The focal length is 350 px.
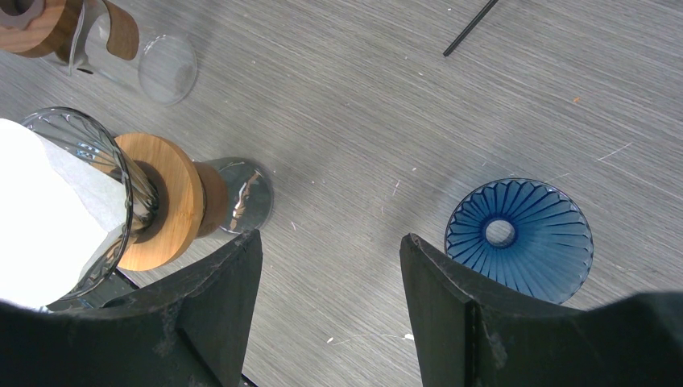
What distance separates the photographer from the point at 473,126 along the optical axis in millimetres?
322

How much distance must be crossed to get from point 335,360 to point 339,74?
0.967 feet

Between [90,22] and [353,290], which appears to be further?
[353,290]

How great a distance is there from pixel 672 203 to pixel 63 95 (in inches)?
26.54

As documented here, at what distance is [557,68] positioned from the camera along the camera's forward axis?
303 millimetres

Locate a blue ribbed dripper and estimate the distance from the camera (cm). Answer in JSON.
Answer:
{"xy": [519, 239], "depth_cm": 30.4}

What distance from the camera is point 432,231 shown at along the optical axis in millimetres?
333

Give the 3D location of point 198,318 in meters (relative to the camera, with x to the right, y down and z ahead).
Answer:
(-0.033, 0.029, 0.082)

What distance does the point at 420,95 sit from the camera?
0.34 metres

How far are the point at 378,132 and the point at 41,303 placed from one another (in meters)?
0.28

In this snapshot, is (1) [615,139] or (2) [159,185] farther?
(1) [615,139]

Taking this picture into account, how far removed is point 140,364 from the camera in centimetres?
5.9

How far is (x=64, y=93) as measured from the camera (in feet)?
1.49

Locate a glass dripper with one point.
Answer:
(76, 153)

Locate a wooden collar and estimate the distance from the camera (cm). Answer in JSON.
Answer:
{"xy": [164, 201], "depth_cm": 24.4}

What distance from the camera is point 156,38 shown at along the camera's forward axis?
415mm

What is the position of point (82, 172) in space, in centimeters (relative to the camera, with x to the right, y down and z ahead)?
(-12.2, -1.2, 16.5)

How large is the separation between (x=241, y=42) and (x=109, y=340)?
393mm

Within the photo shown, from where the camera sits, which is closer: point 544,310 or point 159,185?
point 544,310

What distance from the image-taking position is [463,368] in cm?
7.7
